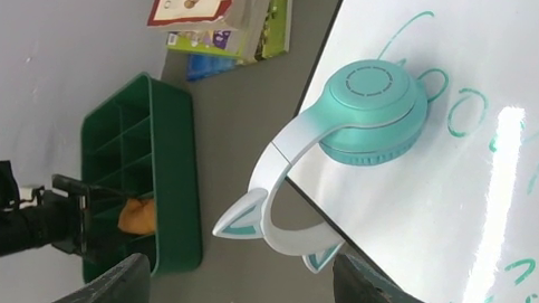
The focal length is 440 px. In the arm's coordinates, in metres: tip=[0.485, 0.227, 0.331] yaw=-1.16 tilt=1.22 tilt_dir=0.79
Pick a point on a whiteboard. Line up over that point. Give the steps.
Whiteboard: at (487, 221)
Going straight down, the gripper lands at: (477, 275)
Offset right in the image: about 0.013 m
Offset up in the image: about 0.039 m
Image right, in the arm's axes = (cos(yaw), sin(yaw)) = (cos(-1.16), sin(-1.16)) = (0.399, -0.917)
Image up, in the arm's axes = (-sin(yaw), cos(yaw)) = (0.917, 0.399)
Move = offset right * image right + offset up * image up = 0.013 * (0.399, -0.917) + 0.039 * (0.917, 0.399) = (0.041, 0.004) m
Goal = tip + move = (0.485, 0.227) + (0.041, 0.004) = (0.526, 0.231) m
Length of the move = sqrt(0.041^2 + 0.004^2) = 0.041 m
Lined up before moving (within 0.02 m)? 0.041 >= 0.02, so no
